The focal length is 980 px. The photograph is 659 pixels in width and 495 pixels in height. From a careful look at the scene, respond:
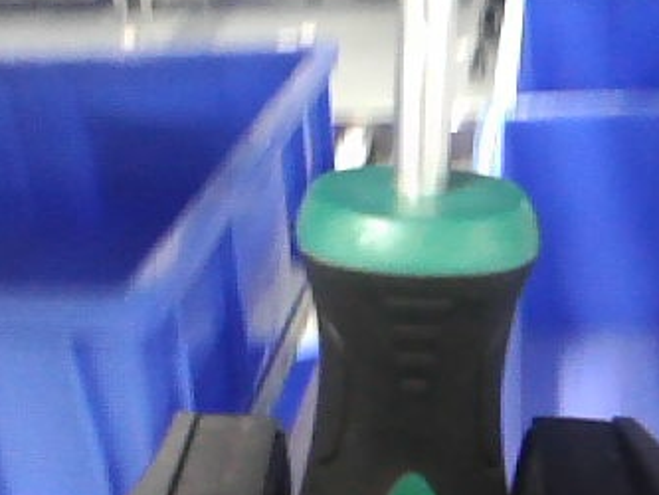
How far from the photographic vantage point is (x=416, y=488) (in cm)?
9.2

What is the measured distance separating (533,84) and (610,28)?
9.8cm

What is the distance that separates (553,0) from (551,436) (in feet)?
3.14

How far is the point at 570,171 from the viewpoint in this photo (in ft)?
2.01

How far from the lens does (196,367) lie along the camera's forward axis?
55.0cm

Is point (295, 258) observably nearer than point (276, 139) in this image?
No

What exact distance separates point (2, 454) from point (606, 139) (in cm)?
38.8

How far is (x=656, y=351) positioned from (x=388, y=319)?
580mm

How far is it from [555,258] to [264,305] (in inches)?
7.98

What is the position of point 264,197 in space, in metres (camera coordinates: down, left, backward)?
(-0.034, 0.044, -0.671)

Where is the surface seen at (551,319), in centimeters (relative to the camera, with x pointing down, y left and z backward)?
(5.0, -15.4, -66.9)

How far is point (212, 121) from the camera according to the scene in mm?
887

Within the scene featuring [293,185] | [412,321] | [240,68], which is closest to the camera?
[412,321]

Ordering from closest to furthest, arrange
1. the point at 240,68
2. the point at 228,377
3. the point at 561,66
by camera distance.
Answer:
the point at 228,377, the point at 240,68, the point at 561,66

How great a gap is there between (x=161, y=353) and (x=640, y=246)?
0.32m

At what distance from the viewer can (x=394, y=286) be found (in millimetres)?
97

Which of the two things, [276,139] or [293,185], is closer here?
[276,139]

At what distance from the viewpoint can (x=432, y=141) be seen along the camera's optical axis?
3.98 inches

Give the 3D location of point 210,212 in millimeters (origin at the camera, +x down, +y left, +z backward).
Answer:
(-19, 64, -542)

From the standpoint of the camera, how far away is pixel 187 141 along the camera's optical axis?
0.90 m

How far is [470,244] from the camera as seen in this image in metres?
0.10

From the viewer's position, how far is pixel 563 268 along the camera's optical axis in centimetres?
64.9

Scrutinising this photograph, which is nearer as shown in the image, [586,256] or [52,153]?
[586,256]
